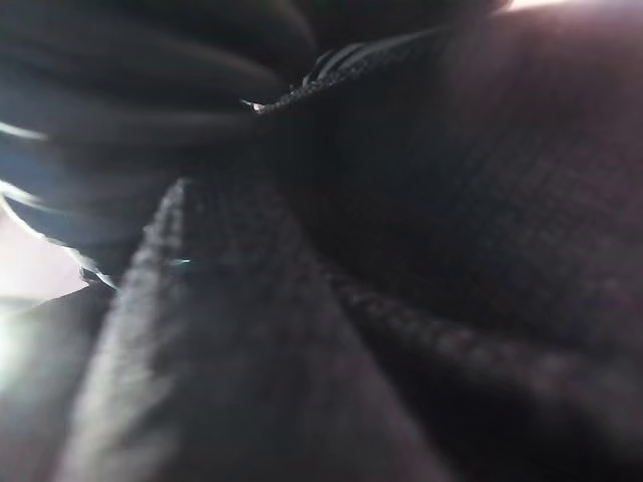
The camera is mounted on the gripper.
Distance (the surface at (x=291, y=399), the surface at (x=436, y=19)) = 75 millimetres
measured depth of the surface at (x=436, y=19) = 64 millimetres
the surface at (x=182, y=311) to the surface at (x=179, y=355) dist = 5 millimetres
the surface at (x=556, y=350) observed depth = 45 millimetres
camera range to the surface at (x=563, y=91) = 56 millimetres
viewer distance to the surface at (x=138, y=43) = 42 millimetres
